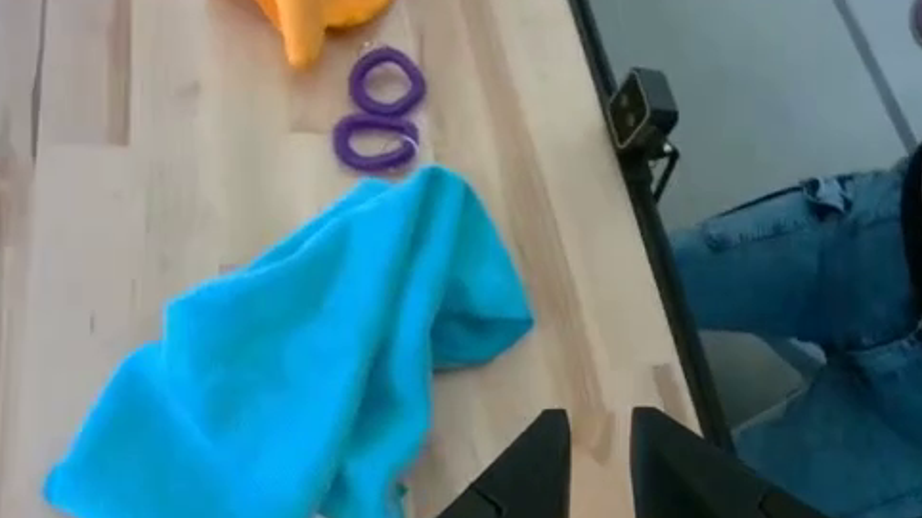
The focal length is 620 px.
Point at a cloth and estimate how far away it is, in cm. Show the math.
Pixel: (259, 423)
Edge pixels: (183, 295), (420, 446)
Span in the image = sqrt((420 - 183)**2 + (446 - 295)**2) = 281 px
True span ~ 13.3 cm
Distance from the camera = focal length * true span / span in the image = 620 * 13.3 / 281 = 29.3 cm
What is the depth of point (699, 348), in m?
0.43
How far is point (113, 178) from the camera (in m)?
0.34
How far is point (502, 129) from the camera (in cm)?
44.9
